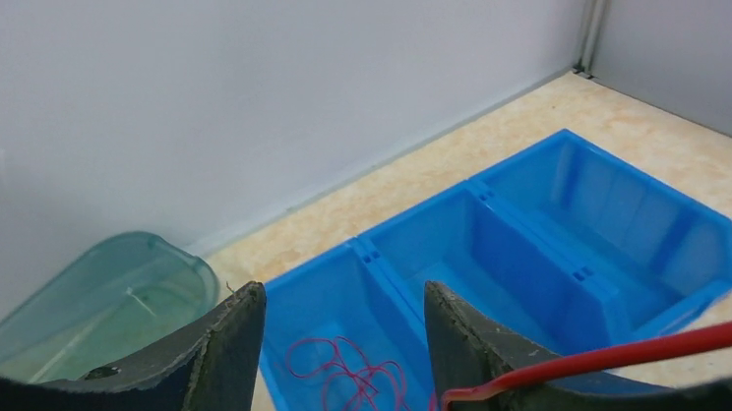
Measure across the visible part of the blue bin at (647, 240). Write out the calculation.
Physical size ≈ 24.5 cm
Edge pixels: (544, 140), (701, 312)
Size in the image = sqrt((701 - 544)^2 + (312 - 140)^2) = 233 px
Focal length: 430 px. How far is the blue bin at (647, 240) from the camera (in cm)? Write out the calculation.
Depth = focal length * physical size / size in the image = 430 * 24.5 / 233 = 45.2 cm
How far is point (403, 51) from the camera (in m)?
0.650
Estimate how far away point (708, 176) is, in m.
0.580
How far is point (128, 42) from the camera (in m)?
0.480
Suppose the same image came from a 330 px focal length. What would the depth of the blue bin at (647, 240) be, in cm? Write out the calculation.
Depth = focal length * physical size / size in the image = 330 * 24.5 / 233 = 34.7 cm
